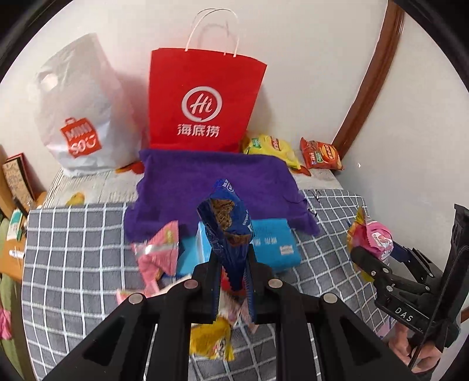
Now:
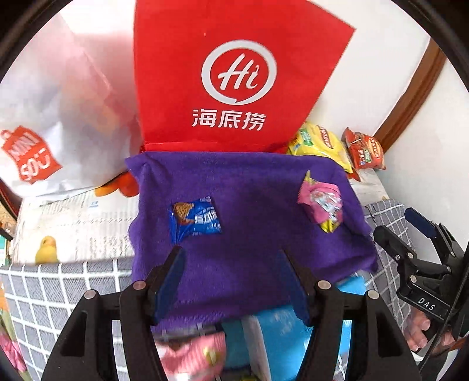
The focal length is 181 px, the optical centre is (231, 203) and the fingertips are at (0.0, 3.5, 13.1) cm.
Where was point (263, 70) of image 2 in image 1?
[214, 101]
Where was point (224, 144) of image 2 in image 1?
[196, 145]
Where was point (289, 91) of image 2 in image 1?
[231, 112]
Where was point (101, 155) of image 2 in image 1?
[125, 146]
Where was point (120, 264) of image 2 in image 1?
[128, 204]
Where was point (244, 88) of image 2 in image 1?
[205, 112]
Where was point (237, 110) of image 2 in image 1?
[202, 125]
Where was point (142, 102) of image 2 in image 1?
[151, 119]
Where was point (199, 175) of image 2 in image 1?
[181, 164]
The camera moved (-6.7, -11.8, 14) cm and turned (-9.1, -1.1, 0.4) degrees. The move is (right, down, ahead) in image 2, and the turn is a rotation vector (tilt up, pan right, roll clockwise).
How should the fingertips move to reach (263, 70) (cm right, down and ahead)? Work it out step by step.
In image 1: (214, 101)
Lens distortion: too large to triangulate
Estimated depth ≈ 15.8 cm
Right of the camera ≈ 3.6 cm
Down from the camera ≈ -14.9 cm
Offset = (right, down, depth) - fingertips = (3.6, -14.9, 15.8) - (0.0, 3.5, 13.1) = (3.6, -18.4, 2.7) cm
Between the fingers? no
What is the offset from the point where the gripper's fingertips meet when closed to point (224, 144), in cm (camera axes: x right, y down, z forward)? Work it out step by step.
In image 1: (196, 145)
Lens distortion: too large to triangulate
Estimated depth ≈ 25.1 cm
Right of the camera ≈ -0.9 cm
Down from the camera ≈ -8.5 cm
Offset = (right, down, depth) - fingertips = (-0.9, -8.5, 25.1) - (0.0, 3.5, 13.1) = (-0.9, -12.0, 12.0) cm
Between the fingers? no
